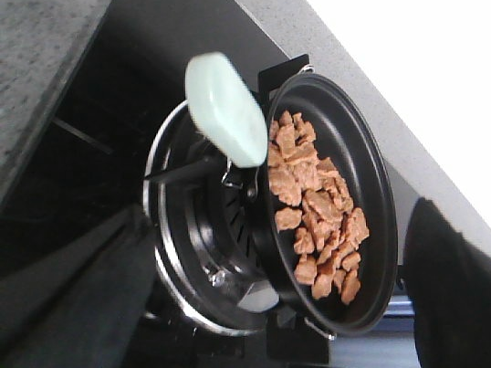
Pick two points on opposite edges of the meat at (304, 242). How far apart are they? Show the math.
Physical size ≈ 1.6 cm
Endpoints: (304, 227), (304, 253)
Size in the image = 253 - 227 = 26 px
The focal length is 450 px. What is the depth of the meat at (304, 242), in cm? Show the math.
Depth = focal length × physical size / size in the image = 450 × 1.6 / 26 = 27.7 cm
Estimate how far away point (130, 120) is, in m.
0.279
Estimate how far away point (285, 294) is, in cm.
24.0
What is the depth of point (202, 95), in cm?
16.3
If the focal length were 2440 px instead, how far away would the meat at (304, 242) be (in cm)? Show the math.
Depth = focal length × physical size / size in the image = 2440 × 1.6 / 26 = 150.2 cm
